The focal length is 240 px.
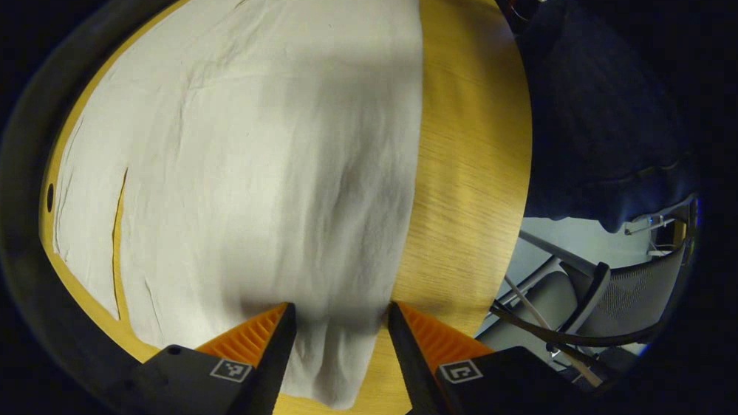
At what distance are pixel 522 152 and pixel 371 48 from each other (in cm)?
16.3

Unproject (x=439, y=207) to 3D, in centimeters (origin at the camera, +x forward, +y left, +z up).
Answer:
(15.7, -4.8, 0.0)

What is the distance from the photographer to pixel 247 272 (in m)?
0.142

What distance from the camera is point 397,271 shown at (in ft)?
0.504

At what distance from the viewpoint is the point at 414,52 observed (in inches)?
6.34

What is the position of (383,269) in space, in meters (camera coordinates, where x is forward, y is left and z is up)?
(0.152, -0.010, -0.047)

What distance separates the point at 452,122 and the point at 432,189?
6.1cm

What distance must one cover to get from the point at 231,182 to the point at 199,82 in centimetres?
12.1

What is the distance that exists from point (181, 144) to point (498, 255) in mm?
271

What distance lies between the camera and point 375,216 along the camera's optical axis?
151 mm

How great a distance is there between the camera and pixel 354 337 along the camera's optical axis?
0.149 m

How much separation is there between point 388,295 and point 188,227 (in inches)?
6.18

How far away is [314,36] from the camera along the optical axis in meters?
0.155

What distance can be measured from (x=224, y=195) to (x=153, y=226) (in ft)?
0.267

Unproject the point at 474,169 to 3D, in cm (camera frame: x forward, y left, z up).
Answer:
(16.1, -7.9, 3.2)

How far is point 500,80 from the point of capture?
170 mm

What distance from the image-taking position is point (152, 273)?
0.431 feet

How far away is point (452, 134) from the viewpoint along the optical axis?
0.159m
